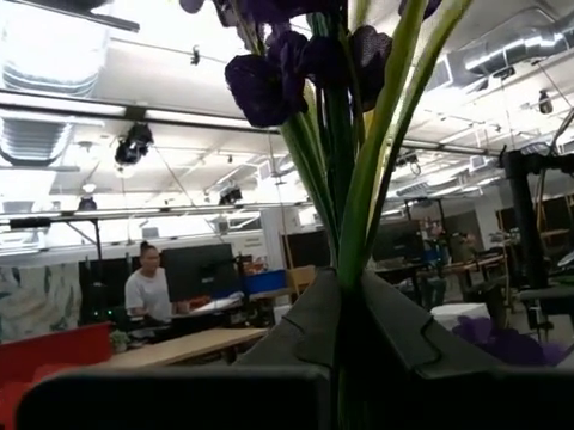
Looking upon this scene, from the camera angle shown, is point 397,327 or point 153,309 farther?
point 153,309

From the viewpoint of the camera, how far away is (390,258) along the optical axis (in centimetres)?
443.4

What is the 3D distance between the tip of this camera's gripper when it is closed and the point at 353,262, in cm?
1.0

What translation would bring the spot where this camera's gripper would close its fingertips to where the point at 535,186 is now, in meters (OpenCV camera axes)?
(0.703, -0.102, 0.966)

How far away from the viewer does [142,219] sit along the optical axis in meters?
4.81

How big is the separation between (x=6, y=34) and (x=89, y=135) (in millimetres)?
1787

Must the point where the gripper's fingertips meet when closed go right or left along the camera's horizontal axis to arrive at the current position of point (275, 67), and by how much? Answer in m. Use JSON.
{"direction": "left", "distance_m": 0.020}

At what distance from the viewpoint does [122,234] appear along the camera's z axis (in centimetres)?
466.3

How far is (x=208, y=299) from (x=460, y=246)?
3360mm

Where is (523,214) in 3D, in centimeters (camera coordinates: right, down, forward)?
(66.5, -0.2, 104.5)

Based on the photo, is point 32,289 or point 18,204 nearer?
point 32,289

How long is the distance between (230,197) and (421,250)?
2.57 metres

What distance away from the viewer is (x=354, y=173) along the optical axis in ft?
0.33

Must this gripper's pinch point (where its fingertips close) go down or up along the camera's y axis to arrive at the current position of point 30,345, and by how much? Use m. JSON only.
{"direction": "down", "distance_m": 0.654}

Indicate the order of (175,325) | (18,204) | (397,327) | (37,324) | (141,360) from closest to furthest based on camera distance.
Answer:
(397,327), (141,360), (175,325), (37,324), (18,204)

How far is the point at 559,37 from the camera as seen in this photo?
352.5cm

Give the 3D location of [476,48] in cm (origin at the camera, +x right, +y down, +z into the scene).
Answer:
(190.9, -168.0, 377.5)

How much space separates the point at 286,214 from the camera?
5.29 meters

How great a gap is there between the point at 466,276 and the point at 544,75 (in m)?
2.58

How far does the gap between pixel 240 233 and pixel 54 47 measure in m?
3.11

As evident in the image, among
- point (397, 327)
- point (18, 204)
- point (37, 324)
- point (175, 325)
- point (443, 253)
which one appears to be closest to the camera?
point (397, 327)

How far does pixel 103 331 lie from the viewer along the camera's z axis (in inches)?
88.19

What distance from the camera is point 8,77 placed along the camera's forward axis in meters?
2.48

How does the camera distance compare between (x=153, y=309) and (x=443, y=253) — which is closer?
(x=153, y=309)

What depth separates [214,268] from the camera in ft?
10.73

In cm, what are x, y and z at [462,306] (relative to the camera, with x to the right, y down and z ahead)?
(146.5, 76.6, 313.4)

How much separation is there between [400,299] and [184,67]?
3.67 meters
